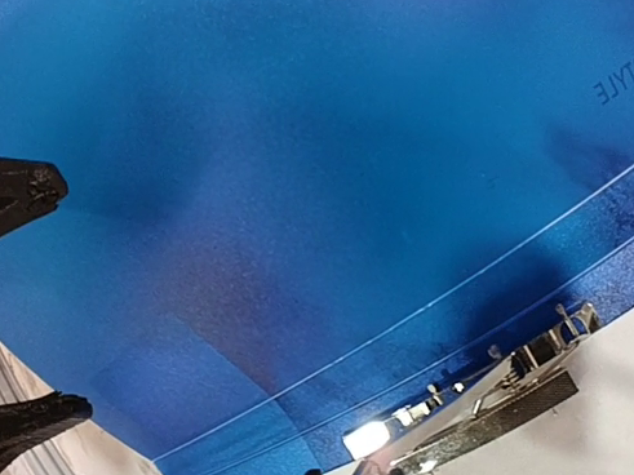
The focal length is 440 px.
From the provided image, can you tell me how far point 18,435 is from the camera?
2.94 inches

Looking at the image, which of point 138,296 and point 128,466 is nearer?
point 138,296

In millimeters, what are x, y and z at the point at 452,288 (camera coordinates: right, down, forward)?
(44, 16, 137)

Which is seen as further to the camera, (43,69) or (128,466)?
(128,466)

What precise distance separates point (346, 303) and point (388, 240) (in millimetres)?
26

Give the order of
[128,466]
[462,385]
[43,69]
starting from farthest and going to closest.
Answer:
[128,466]
[462,385]
[43,69]

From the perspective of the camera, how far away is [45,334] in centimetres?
16.3

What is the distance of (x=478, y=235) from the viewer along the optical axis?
0.13 metres

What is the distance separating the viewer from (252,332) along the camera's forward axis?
0.16 m

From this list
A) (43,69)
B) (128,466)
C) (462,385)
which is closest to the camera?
(43,69)

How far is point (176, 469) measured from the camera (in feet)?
0.64

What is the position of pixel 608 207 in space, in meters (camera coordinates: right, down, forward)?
(0.089, -0.010, 0.115)

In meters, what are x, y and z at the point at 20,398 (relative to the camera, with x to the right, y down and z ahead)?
(-0.260, 0.134, 0.305)

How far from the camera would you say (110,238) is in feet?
0.45

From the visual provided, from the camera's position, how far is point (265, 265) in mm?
148

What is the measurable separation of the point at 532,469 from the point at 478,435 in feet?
0.08

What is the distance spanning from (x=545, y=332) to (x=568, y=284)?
0.055 ft

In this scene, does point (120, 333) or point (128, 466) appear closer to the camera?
point (120, 333)

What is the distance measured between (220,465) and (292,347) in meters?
0.08

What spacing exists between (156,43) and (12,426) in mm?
102

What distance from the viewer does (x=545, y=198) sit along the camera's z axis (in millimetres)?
124

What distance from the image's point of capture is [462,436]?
132mm

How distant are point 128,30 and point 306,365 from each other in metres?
0.13
